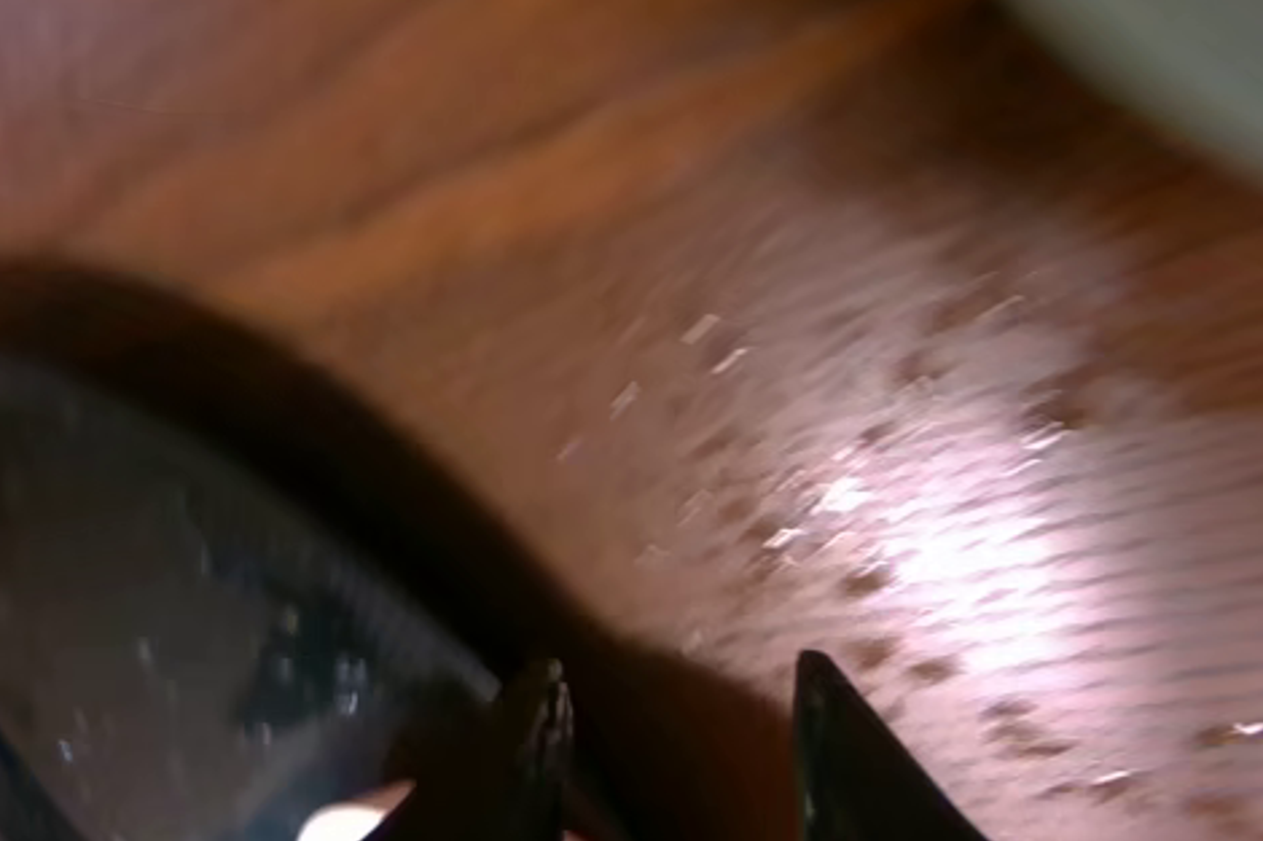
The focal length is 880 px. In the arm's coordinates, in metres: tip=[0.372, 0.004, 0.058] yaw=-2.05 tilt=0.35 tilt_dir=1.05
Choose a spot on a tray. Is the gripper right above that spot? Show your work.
Tray: pixel (57, 630)
Where the gripper would land: (806, 451)
Gap right in the picture ≈ -0.238 m
Gap up in the picture ≈ -0.109 m
Picture right, in the arm's axes = (cos(yaw), sin(yaw)) = (cos(-2.05), sin(-2.05)) = (-0.461, -0.887)
Picture up, in the arm's axes = (-sin(yaw), cos(yaw)) = (0.887, -0.461)
Move = gap right × picture right + gap up × picture up = -0.238 × (-0.461, -0.887) + (-0.109) × (0.887, -0.461) = (0.013, 0.261) m
New position = tip + move = (0.372, 0.004) + (0.013, 0.261) = (0.385, 0.265) m
Length of the move = √(0.013² + 0.261²) = 0.261 m
Lined up (within 0.02 m)? 0.261 ≥ 0.02, so no
